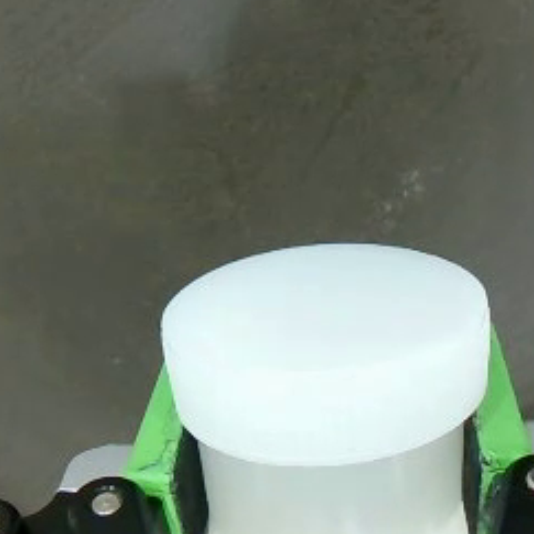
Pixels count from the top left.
The estimated width of the white cap is 0.048 meters.
The photo places the white cap at a depth of 0.108 meters.
